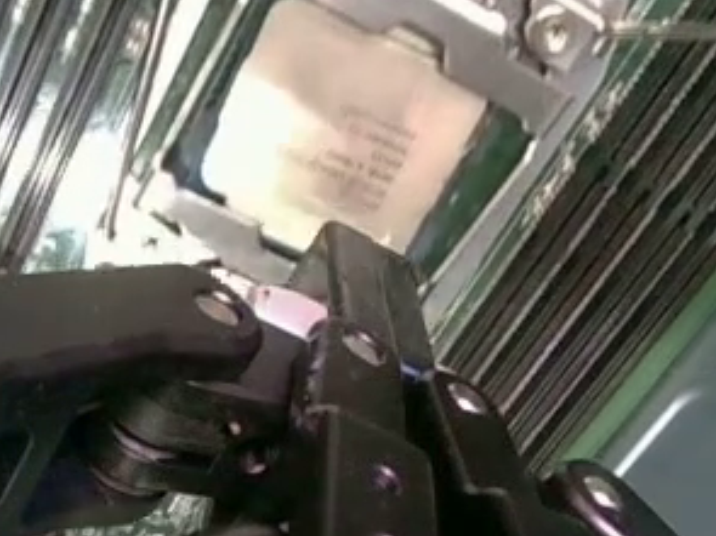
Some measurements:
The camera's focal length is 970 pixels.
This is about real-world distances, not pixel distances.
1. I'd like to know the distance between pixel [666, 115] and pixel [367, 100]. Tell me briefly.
Going straight from pixel [666, 115] to pixel [367, 100] covers 5.9 cm.
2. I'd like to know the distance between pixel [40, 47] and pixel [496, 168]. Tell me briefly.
Going straight from pixel [40, 47] to pixel [496, 168] covers 8.8 cm.
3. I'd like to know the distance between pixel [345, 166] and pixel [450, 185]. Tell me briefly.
Going straight from pixel [345, 166] to pixel [450, 185] covers 2.1 cm.
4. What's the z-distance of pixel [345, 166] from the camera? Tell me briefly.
The depth of pixel [345, 166] is 18.3 cm.
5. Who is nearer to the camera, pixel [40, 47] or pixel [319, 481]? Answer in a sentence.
Of the two, pixel [40, 47] and pixel [319, 481], the one nearest the camera is pixel [319, 481].
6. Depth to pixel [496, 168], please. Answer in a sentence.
From the viewpoint of this photo, pixel [496, 168] is 19.0 cm away.
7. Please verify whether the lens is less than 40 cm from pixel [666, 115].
yep
